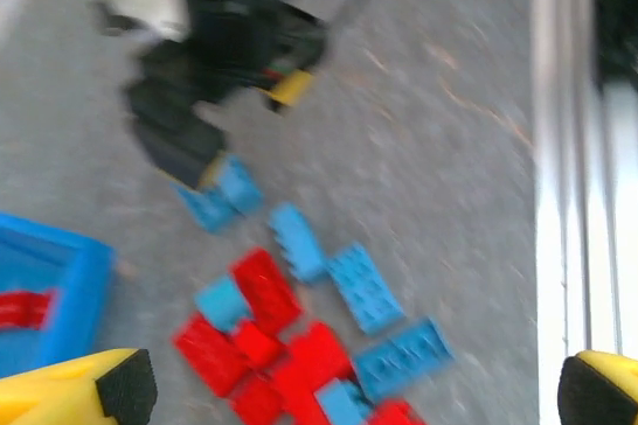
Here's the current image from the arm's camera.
if the gripper shifts left, is it moving toward the small red studded plastic brick at pixel (261, 350)? True or false? true
From the small red lego at pixel (256, 403), in which camera directions and by how much does the red lego brick at pixel (212, 356) lie? Left/right, up/down, forward/back please. Answer in cm. Roughly is fine. left: 4 centimeters, up: 3 centimeters and forward: 2 centimeters
Is the gripper's fingertip position past the small red studded plastic brick at pixel (261, 350) after moving 9 centimeters forward? True or false? false
